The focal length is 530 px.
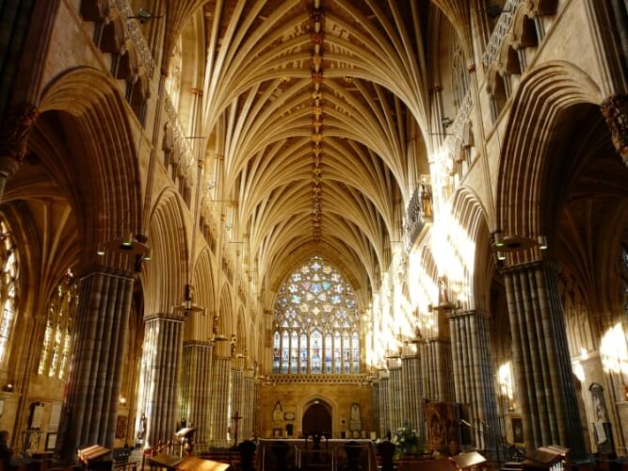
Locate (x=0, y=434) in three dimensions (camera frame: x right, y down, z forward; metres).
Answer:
(-5.68, 3.61, 9.66)

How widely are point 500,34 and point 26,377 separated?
68.1 feet

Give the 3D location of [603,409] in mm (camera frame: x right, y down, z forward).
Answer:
(12024, 7226, 22156)

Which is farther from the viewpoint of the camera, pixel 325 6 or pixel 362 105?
pixel 362 105

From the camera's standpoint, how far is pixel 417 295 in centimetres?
2362

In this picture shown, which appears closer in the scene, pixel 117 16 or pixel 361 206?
pixel 117 16

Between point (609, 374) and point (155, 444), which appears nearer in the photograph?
point (155, 444)

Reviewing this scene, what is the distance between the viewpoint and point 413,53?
2042 cm

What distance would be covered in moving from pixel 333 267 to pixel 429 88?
27172 mm

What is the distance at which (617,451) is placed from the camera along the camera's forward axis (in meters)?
21.1

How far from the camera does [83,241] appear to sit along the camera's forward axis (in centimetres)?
1291

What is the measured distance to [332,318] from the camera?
4441 cm

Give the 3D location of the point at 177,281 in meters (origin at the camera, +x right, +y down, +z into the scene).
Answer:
(-4.50, 1.51, 17.56)

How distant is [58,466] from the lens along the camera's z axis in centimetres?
1062

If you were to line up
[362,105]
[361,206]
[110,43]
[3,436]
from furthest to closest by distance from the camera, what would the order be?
[361,206], [362,105], [110,43], [3,436]

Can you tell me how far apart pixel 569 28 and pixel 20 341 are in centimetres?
2155

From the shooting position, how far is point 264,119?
2638 centimetres

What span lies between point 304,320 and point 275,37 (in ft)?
90.1

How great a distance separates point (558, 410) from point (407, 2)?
1549cm

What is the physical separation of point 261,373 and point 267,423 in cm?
397

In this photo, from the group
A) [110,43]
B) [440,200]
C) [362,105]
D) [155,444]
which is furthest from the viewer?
[362,105]

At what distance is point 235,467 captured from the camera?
15.5 meters

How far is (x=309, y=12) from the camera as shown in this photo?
21.1 metres
